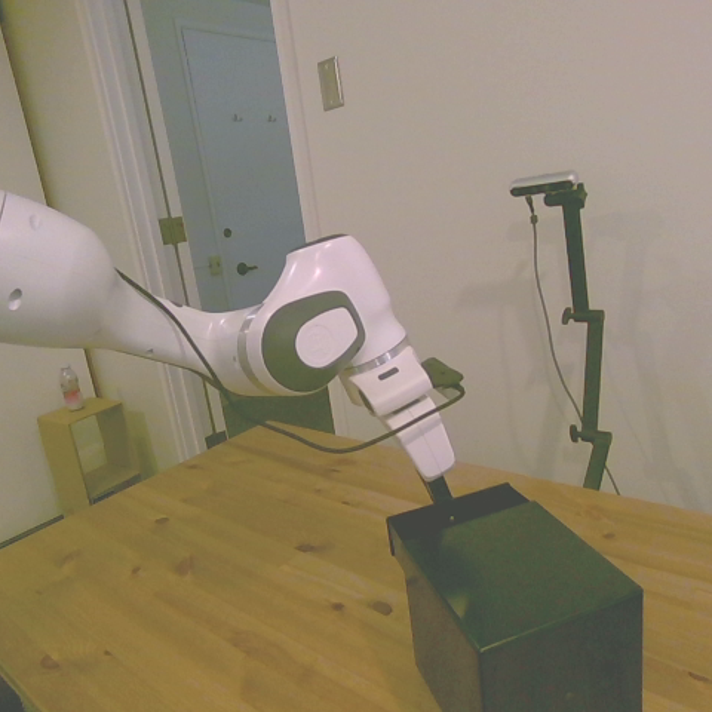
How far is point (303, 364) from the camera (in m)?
0.525
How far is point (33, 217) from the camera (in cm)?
40.7
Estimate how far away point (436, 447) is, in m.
0.564
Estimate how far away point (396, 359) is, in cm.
60.0
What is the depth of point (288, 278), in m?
0.566
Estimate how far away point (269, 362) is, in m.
0.522
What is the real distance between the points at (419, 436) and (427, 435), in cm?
0.9
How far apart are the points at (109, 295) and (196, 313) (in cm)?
14.6
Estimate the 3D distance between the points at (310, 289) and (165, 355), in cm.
16.0
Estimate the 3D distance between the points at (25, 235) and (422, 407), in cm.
36.0
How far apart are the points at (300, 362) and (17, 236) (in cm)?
23.7
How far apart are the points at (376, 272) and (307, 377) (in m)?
0.143
